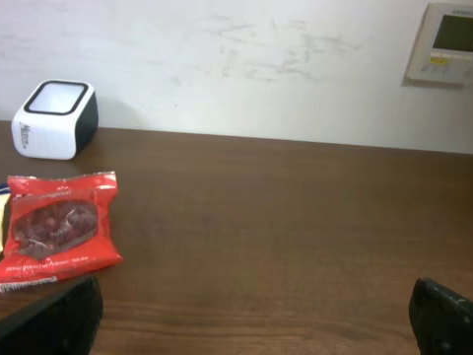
1. How far away is the packet at pixel x=58, y=245 from the hand's fingertips?
A) 130 mm
B) 271 mm
B) 271 mm
